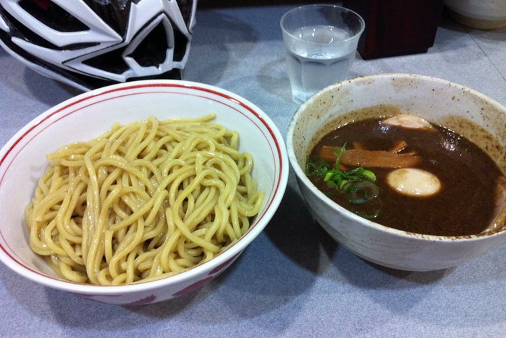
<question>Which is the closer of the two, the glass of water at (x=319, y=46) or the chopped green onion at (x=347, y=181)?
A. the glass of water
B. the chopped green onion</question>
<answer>B</answer>
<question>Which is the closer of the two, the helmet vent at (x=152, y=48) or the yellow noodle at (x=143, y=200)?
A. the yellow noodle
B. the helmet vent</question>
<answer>A</answer>
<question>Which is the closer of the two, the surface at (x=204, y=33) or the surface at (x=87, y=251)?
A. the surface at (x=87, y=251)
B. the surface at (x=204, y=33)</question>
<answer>A</answer>
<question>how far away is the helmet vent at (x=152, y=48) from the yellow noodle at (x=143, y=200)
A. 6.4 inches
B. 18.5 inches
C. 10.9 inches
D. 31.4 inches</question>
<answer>A</answer>
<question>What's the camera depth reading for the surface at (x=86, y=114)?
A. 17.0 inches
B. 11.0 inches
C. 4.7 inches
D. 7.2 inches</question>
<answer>A</answer>
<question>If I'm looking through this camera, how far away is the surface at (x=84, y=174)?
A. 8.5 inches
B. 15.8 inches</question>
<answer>B</answer>
